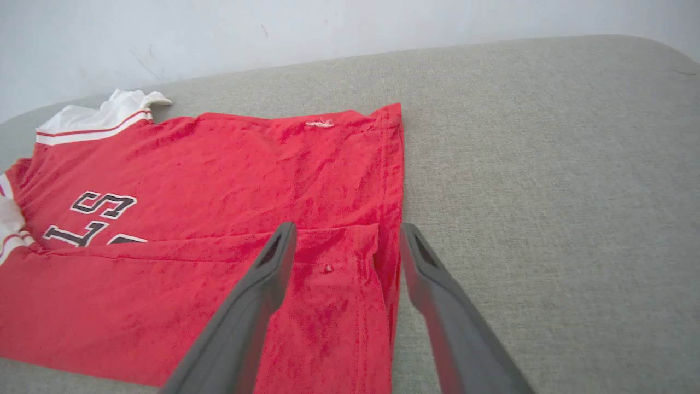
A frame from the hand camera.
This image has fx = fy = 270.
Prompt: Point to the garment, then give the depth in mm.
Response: (246, 163), 241 mm

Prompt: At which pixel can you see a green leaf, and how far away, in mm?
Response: I can't see the green leaf here.

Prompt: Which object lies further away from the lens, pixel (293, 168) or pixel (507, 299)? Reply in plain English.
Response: Pixel (293, 168) lies farther out.

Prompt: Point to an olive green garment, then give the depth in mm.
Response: I'd need a view that shows the olive green garment, and this one doesn't.

